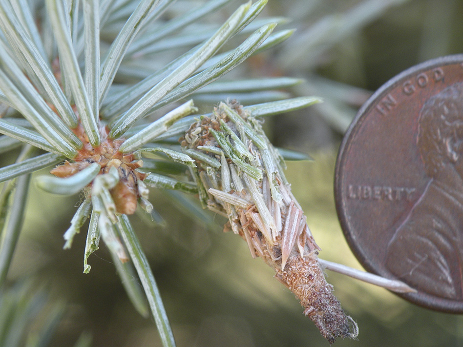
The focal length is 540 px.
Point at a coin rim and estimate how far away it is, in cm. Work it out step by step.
Location: (353, 233)
Opposite edges: (409, 68), (439, 310)
Apparent span = √((439 - 409)² + (310 - 68)²) = 244 px
Physical span ≈ 2.0 cm
Distance = focal length · physical span / apparent span = 540 · 2.0 / 244 = 4.4 cm
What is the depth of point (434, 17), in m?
0.06
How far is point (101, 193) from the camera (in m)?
0.03
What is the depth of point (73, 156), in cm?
3.2
